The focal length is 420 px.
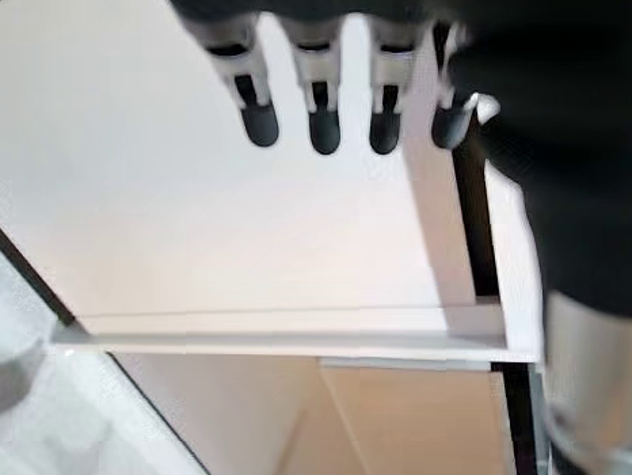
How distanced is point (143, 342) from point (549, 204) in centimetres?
83.4

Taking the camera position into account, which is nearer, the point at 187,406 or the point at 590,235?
the point at 590,235

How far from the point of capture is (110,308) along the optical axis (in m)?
0.805

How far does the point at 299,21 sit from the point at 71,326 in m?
0.978

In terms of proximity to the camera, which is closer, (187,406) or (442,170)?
(442,170)

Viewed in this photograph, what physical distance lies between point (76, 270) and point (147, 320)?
0.468ft

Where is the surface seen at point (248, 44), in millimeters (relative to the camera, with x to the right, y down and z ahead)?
(-17, -51, 121)

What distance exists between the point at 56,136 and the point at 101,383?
0.559m

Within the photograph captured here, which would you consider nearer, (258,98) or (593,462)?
(593,462)

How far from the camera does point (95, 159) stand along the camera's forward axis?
61.0 centimetres

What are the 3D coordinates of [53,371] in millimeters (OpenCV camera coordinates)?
(-500, 261, 874)

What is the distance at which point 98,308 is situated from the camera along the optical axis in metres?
0.824

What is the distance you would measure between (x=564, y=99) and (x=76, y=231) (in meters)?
0.774

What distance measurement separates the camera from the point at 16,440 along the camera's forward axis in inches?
31.73

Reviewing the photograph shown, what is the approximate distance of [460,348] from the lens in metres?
0.467

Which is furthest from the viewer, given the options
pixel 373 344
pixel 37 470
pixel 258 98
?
pixel 37 470

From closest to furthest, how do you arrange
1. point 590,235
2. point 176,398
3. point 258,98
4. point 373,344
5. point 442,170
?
1. point 590,235
2. point 258,98
3. point 442,170
4. point 373,344
5. point 176,398

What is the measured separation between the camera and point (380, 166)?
427mm

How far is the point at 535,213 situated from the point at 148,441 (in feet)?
3.738

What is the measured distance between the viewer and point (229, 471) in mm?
1110

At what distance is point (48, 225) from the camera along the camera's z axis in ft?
2.442

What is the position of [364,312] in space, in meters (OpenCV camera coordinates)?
(0.062, 0.097, 0.536)

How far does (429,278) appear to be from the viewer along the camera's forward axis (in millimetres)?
465
